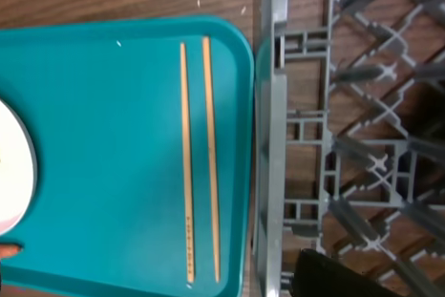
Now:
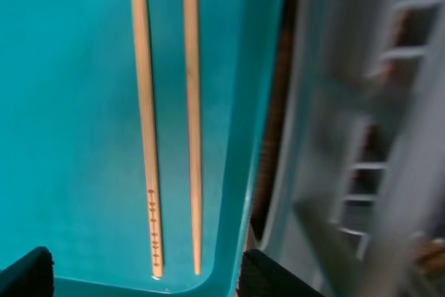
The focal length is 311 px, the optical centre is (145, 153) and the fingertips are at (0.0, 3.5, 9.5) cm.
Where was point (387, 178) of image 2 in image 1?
[321, 209]
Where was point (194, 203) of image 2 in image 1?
[214, 228]
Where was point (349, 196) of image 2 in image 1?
[303, 221]
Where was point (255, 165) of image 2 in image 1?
[246, 201]
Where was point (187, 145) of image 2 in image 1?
[209, 190]
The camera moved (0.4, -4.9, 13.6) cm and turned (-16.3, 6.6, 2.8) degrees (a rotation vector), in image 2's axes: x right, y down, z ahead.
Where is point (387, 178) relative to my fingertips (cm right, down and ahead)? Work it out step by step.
Same point in image 1: (321, 209)
Lens distortion: small
Corrected for the turn = (321, 209) rotated by (16.3, -6.6, -2.8) degrees = (276, 112)
Disparity in x = 276 − 387 = -111 px
Pixels from centre = 276 − 145 = 131 px
Depth = (focal length × move right − pixels from centre × move ahead) / disparity = (311 × 0.4 − 131 × 13.6) / (-111) = (124.4 − 1781.6) / (-111) = -1657.2 / (-111) = 14.9 cm
Right of the camera = (x − centre x) × depth / focal length = (387 − 145) × 14.9 / 311 = 11.6 cm
Down from the camera = (y − centre y) × depth / focal length = (178 − 153) × 14.9 / 311 = 1.2 cm
From the fingertips = (right, down, depth) − fingertips = (11.6, 1.2, 14.9) − (0.0, 3.5, 9.5) = (11.6, -2.3, 5.4) cm
Between the fingers? no
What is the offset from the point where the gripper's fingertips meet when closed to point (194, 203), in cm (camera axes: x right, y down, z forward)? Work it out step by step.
Same point in image 1: (214, 228)
Lens distortion: small
Corrected for the turn = (214, 228) rotated by (16.3, -6.6, -2.8) degrees = (177, 135)
Disparity in y = 135 − 203 = -68 px
Pixels from centre = 135 − 153 = -18 px
Depth = (focal length × move down − pixels from centre × move ahead) / disparity = (311 × (-4.9) − (-18) × 13.6) / (-68) = (-1523.9 − (-244.8)) / (-68) = -1279.1 / (-68) = 18.8 cm
Right of the camera = (x − centre x) × depth / focal length = (194 − 145) × 18.8 / 311 = 3.0 cm
Down from the camera = (y − centre y) × depth / focal length = (203 − 153) × 18.8 / 311 = 3.0 cm
From the fingertips = (right, down, depth) − fingertips = (3.0, 3.0, 18.8) − (0.0, 3.5, 9.5) = (3.0, -0.5, 9.3) cm
Between the fingers? no
